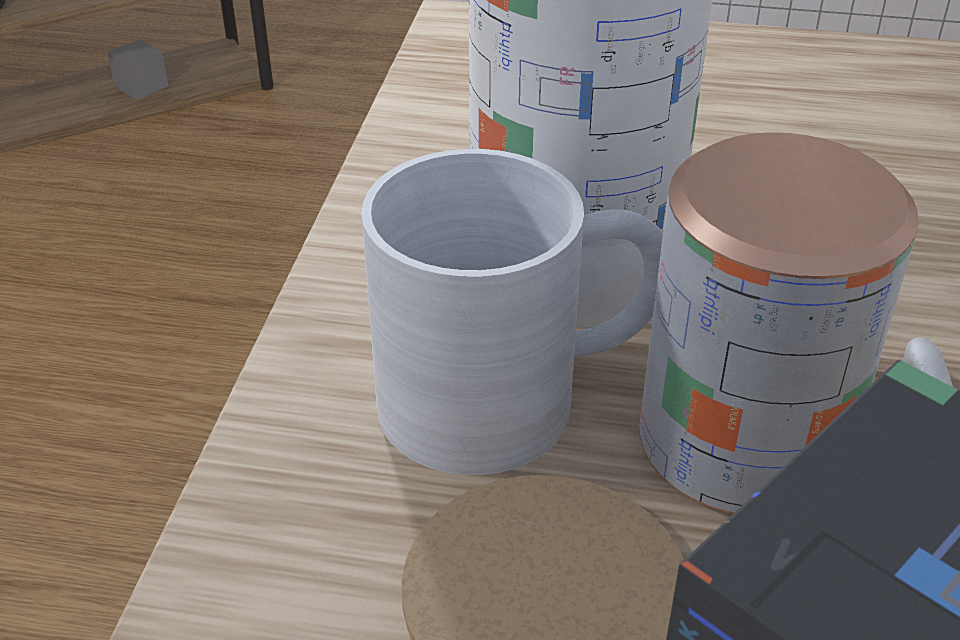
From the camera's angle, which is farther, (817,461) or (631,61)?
(631,61)

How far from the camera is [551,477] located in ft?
1.341

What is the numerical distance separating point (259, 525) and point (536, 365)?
0.108 meters

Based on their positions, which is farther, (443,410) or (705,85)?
(705,85)

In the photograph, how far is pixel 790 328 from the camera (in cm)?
34.2

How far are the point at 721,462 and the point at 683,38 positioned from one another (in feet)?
0.476

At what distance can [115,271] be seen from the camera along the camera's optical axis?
153.3 centimetres

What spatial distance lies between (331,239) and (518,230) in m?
0.124

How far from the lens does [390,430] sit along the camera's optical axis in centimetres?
42.2

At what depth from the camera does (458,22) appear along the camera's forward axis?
68.3cm

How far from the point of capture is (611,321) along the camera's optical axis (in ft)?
1.428

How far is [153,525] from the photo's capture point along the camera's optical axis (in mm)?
1210

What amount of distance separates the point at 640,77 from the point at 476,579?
0.583 feet

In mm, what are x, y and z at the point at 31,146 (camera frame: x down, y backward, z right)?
(-259, -1766, -670)

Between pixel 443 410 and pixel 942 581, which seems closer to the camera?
pixel 942 581

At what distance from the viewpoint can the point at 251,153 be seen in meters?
1.751

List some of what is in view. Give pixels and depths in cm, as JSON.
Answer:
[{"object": "can", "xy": [767, 306], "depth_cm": 33.9}]

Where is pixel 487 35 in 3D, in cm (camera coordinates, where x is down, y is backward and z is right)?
(-10.0, -41.6, 0.3)
